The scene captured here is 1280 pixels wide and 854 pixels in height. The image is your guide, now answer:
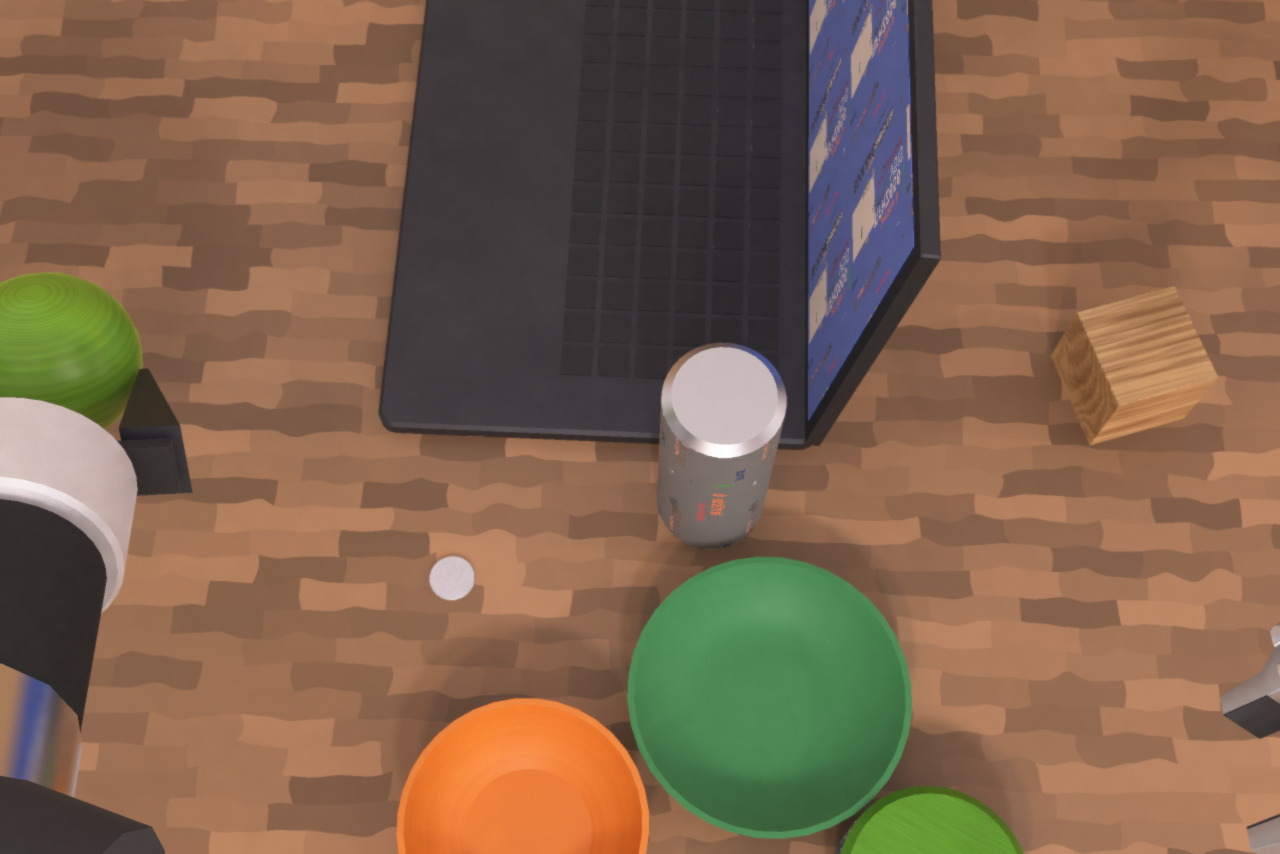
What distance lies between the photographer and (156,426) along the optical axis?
23.24 inches

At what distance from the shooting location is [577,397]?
78.7 centimetres

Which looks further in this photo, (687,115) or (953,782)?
(687,115)

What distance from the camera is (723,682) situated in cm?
74.1

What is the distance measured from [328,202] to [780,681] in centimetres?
35.4

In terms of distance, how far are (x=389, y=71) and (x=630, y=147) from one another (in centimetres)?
14.8

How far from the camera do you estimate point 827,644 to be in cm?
74.5

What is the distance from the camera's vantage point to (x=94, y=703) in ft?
2.426

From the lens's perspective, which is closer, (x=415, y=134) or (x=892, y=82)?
(x=892, y=82)

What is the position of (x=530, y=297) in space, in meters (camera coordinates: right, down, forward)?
(-0.057, -0.067, 0.809)

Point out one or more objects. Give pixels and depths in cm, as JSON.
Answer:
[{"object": "block", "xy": [1133, 365], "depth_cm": 75.2}, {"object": "laptop", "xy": [656, 207], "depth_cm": 82.8}]

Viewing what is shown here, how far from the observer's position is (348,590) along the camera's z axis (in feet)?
2.497

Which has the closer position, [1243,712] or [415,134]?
[1243,712]

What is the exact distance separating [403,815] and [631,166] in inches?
14.20

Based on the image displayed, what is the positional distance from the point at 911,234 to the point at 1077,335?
7.68 inches

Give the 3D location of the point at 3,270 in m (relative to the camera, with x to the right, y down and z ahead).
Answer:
(-0.338, -0.083, 0.827)

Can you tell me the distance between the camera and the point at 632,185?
0.834 meters

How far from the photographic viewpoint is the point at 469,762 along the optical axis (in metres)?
0.717
